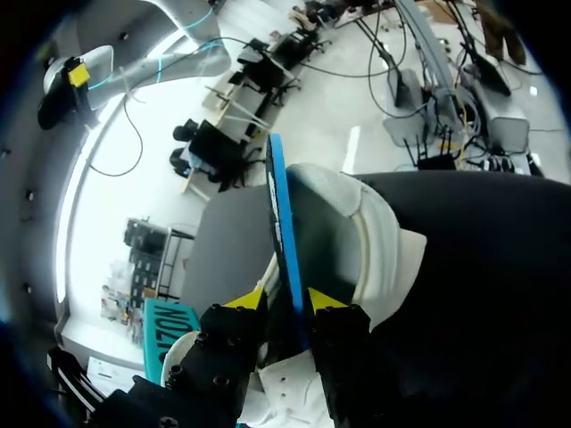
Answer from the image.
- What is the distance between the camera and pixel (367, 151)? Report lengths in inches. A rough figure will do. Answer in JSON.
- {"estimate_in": 44}
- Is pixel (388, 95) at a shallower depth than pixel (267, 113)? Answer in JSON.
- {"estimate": true}
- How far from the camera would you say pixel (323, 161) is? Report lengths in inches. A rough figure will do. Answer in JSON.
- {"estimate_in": 58}
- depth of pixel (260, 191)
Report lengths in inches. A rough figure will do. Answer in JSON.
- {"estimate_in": 15}
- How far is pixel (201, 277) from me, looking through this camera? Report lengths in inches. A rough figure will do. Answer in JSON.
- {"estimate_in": 20}
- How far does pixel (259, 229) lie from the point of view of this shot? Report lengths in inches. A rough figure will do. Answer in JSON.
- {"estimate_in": 13}
